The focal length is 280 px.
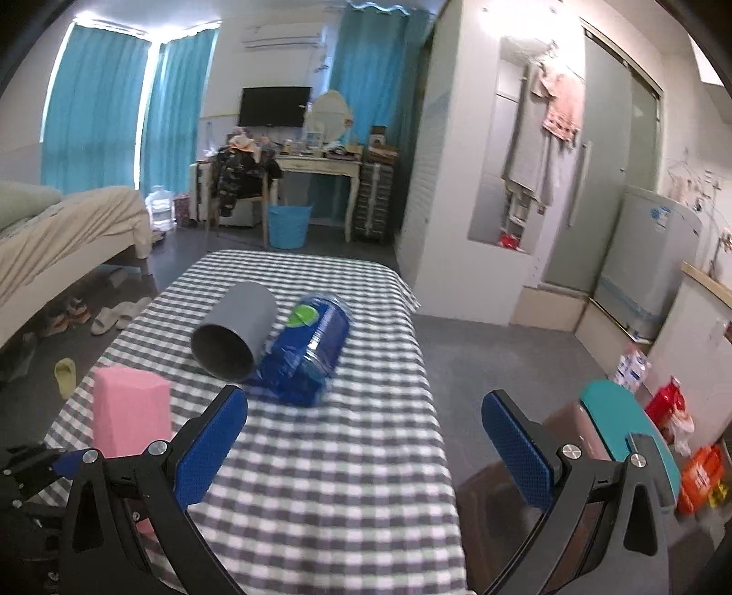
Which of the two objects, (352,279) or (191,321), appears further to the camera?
(352,279)

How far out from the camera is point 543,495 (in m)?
0.053

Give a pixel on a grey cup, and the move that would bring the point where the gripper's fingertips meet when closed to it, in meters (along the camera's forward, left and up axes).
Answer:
(236, 329), offset (0.102, 0.116, 0.017)

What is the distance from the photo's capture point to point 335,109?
85.47 inches

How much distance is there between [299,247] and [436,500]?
2.140m

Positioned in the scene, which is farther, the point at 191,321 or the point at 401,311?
the point at 401,311

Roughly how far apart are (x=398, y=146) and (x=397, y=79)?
2.403 ft

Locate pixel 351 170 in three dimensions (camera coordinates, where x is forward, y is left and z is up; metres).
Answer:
(2.165, 0.122, 1.143)

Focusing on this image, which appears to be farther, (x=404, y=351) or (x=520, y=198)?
(x=520, y=198)

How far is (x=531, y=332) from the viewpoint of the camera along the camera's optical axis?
58.67 inches

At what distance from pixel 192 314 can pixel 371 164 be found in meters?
2.184

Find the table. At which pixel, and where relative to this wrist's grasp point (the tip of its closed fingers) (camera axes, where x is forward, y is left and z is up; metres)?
(343, 481), offset (0.058, 0.018, -0.097)

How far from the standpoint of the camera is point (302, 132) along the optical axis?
233.8 cm

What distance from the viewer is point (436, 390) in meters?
1.012

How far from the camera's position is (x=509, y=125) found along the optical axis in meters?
1.006

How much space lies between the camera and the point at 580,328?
4.882ft

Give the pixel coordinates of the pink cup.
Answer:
(131,412)

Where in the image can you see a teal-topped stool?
(613, 407)

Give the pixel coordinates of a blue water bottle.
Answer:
(311, 350)

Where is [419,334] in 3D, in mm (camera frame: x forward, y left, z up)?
(1312, -250, -129)

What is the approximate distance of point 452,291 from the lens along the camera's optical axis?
1406 mm

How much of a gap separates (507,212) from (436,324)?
2.226ft
